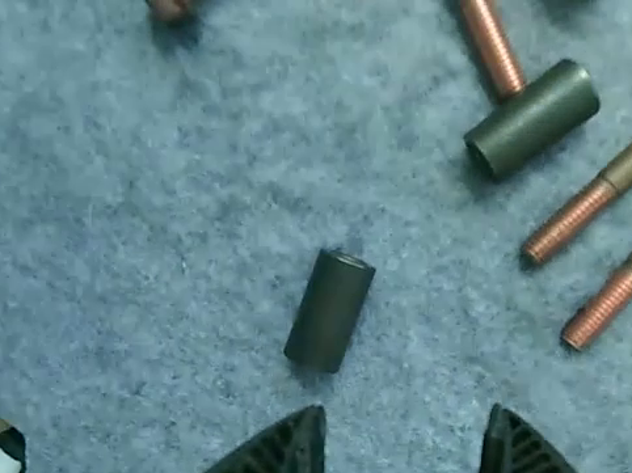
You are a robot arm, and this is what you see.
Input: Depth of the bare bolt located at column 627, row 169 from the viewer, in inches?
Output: 6.5 in.
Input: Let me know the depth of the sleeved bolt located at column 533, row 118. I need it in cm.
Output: 16.0 cm.
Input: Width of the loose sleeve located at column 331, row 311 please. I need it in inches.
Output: 0.7 in.
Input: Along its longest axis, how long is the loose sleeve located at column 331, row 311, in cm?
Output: 3.6 cm.
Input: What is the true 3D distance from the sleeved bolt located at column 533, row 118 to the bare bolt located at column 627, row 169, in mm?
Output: 31 mm.
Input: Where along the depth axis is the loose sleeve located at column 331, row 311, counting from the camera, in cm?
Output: 17.1 cm.
